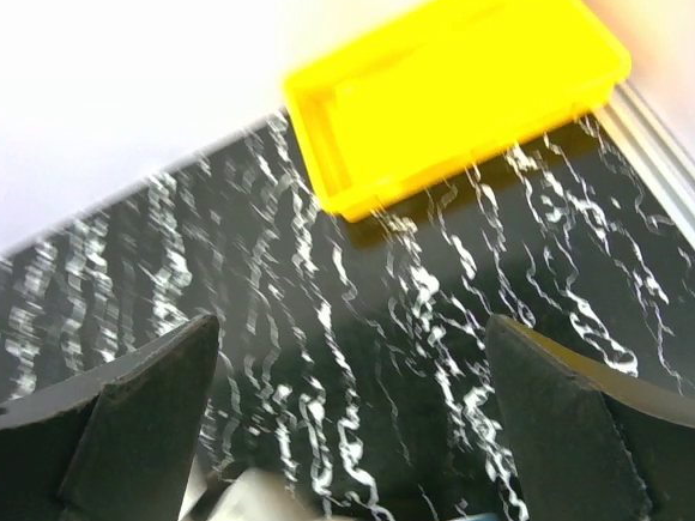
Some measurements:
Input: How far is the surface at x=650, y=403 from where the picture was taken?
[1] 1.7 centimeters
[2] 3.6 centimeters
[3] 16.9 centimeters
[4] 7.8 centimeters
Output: [4]
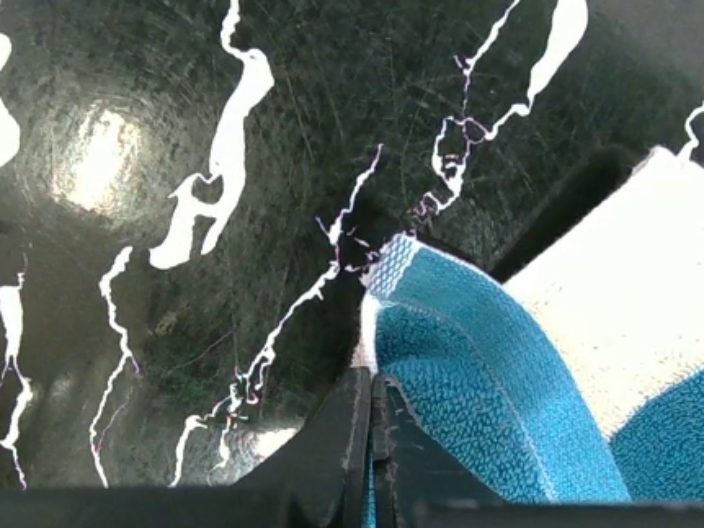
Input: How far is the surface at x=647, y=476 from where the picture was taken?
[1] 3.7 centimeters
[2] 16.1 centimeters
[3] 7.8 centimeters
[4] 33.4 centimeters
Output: [2]
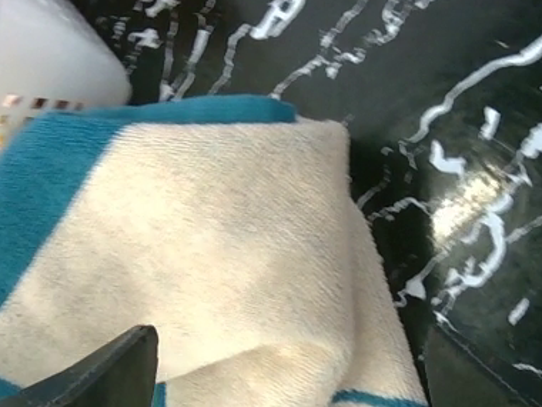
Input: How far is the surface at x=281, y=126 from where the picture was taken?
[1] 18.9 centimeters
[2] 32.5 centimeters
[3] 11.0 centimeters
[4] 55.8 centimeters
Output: [1]
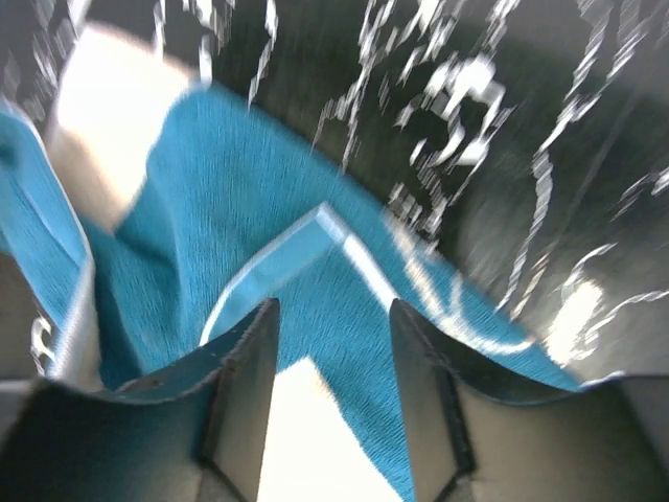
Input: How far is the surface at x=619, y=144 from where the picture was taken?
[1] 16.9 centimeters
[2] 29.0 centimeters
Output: [1]
